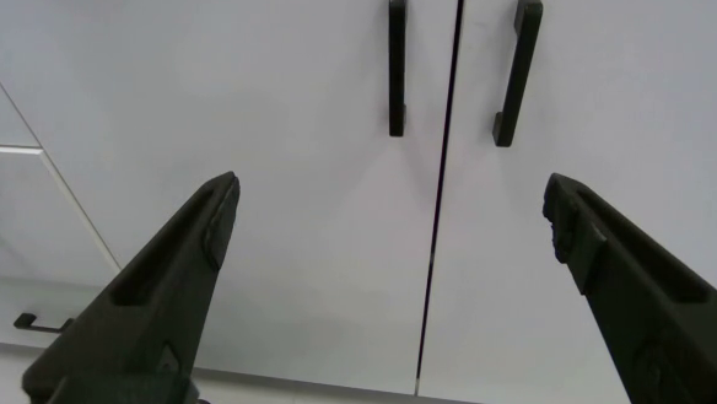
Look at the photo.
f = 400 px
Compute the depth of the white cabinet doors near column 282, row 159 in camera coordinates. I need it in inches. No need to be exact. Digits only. 14
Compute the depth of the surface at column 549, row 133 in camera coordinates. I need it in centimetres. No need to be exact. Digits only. 31
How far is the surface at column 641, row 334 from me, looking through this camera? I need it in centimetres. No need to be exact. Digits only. 8
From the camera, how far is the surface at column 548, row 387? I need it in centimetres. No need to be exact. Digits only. 53
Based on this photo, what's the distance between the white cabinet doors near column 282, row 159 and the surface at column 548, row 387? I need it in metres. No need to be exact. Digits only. 0.46
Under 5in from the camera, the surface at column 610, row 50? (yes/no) No
